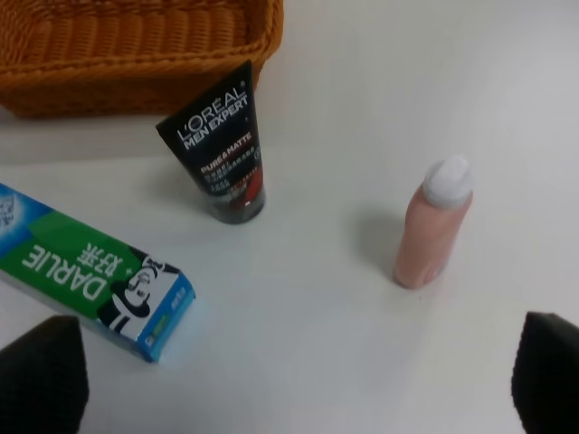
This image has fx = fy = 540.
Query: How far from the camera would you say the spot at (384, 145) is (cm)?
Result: It's 47.2 centimeters away.
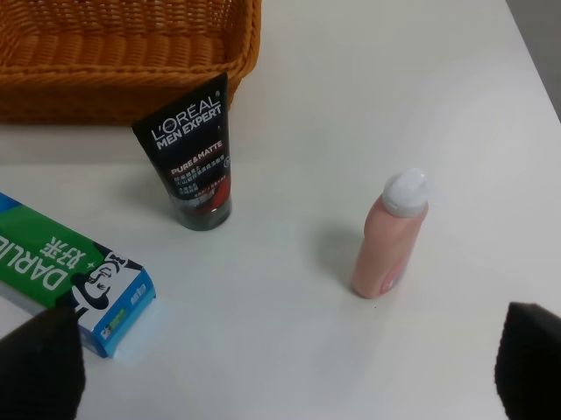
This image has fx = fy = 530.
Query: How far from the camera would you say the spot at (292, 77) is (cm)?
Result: It's 56.1 centimeters away.
